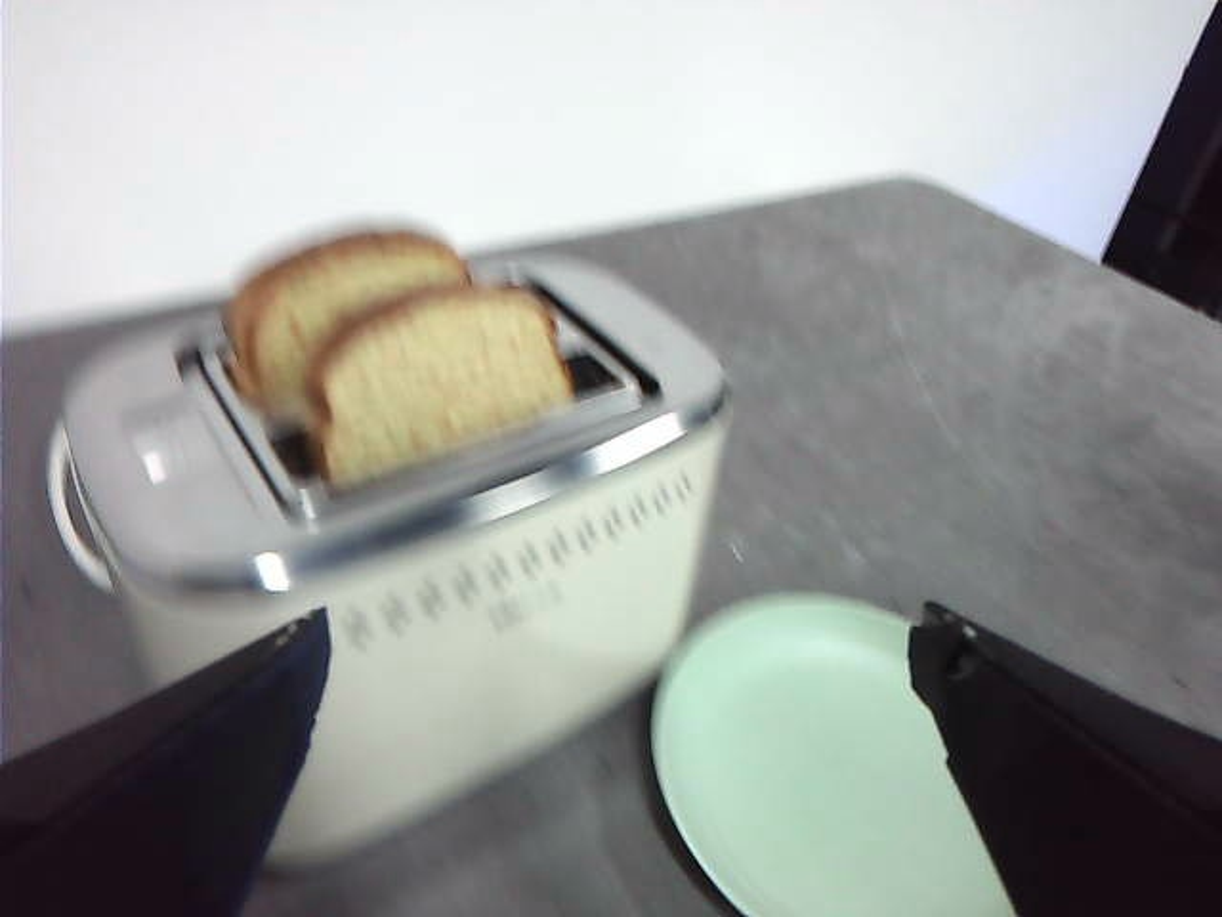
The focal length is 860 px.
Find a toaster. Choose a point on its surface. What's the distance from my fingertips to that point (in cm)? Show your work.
Where the fingertips would meet: at (624, 634), depth ~ 13.3 cm
Toaster: at (503, 583), depth ~ 33.0 cm
Forward = object depth - fingertip depth = 33.0 - 13.3 = 19.7 cm
Right of the fingertips ~ -4.7 cm
Down from the fingertips ~ 2.0 cm
Total distance = sqrt(forward**2 + right**2 + down**2) = sqrt(19.7**2 + (-4.7)**2 + 2.0**2) = 20.4 cm
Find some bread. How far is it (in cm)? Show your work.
Location: (434, 371)
Edges: (312, 412), (555, 331)
Size in pixels = sqrt((555 - 312)**2 + (412 - 331)**2) = 256 px
Real size ~ 9.8 cm
Distance = focal length * real size / size in pixels = 860 * 9.8 / 256 = 32.9 cm
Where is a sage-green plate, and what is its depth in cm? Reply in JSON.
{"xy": [812, 797], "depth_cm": 43.2}
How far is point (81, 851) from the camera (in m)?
0.079
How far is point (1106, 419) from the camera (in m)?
0.746
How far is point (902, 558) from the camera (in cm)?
57.8
